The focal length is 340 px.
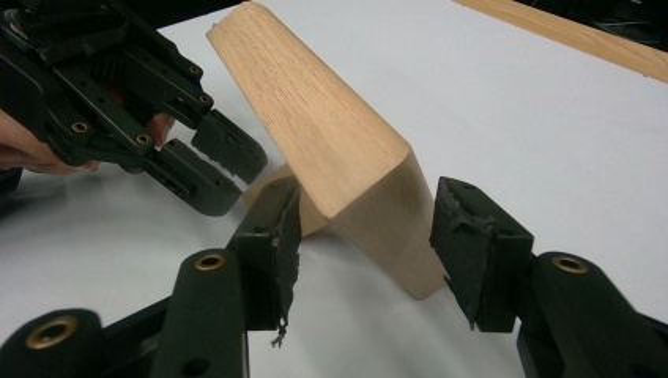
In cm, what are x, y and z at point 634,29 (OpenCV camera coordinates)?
(128.5, -68.2, 145.7)

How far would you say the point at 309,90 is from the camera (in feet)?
0.331

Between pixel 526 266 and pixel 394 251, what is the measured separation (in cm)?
5.6

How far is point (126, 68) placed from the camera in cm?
17.7

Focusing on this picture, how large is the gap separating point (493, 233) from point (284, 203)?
0.048 meters

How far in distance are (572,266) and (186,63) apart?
199 mm

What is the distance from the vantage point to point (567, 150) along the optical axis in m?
0.245

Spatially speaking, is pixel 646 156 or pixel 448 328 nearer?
pixel 448 328

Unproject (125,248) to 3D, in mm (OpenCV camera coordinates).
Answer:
(-132, 38, 215)

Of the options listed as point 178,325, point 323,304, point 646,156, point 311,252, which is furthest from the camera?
point 646,156

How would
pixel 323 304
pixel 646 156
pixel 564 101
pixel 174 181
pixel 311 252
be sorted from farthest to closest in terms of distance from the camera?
pixel 564 101
pixel 646 156
pixel 311 252
pixel 323 304
pixel 174 181

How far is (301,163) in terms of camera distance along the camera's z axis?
0.090m

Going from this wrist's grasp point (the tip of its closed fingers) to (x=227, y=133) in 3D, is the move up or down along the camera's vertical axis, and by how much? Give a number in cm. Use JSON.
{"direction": "up", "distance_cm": 3.6}

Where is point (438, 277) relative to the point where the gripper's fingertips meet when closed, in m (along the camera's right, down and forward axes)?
(0.044, 0.039, 0.061)

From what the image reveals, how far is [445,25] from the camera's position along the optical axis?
1.236 feet

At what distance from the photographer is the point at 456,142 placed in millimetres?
257

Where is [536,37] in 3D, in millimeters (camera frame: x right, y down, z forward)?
(209, -156, 349)

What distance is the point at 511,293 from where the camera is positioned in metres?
0.072

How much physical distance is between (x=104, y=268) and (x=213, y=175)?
0.110 m

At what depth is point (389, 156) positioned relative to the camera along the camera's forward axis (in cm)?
10.1

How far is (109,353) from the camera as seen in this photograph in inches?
2.20

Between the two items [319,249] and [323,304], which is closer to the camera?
[323,304]

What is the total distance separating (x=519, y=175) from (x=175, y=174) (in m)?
0.213

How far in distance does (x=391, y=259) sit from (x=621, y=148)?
8.79 inches

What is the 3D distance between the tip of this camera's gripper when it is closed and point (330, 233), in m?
0.103

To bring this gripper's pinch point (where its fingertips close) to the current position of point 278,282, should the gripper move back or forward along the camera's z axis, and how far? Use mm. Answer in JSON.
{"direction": "back", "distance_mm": 40}

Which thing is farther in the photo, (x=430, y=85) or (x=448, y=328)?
(x=430, y=85)
